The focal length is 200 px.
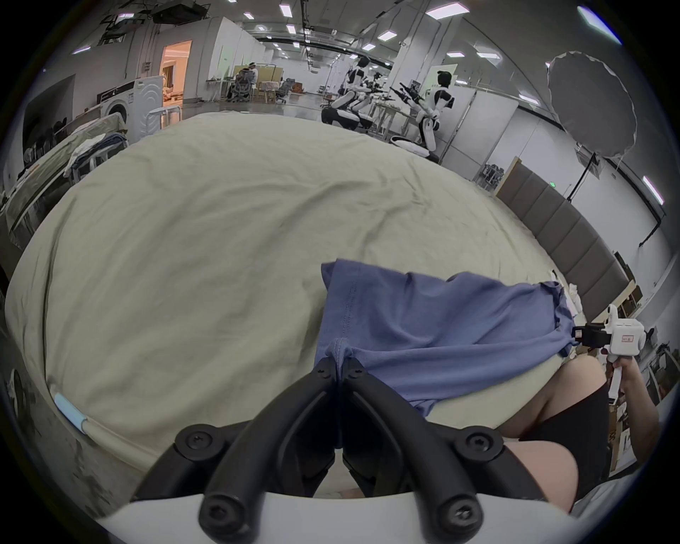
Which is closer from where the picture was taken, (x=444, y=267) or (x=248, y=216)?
(x=248, y=216)

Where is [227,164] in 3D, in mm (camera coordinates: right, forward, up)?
(-200, 288, 192)

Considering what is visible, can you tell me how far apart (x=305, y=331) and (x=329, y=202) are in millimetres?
200

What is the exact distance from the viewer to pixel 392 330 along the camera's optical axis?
6.19 inches

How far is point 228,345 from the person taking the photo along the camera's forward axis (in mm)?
120

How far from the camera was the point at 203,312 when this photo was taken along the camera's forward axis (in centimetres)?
12.8

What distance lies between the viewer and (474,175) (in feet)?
7.690

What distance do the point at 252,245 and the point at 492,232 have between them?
0.617 metres

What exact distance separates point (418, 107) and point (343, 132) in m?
2.186

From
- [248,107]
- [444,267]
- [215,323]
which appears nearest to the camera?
[215,323]

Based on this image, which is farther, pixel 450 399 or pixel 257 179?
pixel 257 179

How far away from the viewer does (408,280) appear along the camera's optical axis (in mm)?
200

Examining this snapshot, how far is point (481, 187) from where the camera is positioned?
43.65 inches

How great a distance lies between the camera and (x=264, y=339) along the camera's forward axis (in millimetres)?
132

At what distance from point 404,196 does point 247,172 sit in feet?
1.004

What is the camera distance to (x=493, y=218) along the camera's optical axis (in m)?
0.612

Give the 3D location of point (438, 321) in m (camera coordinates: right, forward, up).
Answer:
(0.099, 0.184, -0.048)

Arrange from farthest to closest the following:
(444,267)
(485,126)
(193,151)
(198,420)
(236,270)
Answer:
(485,126)
(193,151)
(444,267)
(236,270)
(198,420)

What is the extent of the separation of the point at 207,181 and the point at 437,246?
0.370 meters

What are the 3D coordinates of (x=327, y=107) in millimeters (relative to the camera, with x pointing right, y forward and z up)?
(-239, 2946, 3103)

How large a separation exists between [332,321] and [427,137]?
9.997 feet

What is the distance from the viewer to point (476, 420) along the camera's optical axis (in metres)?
0.129

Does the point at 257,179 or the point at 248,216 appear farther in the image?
the point at 257,179
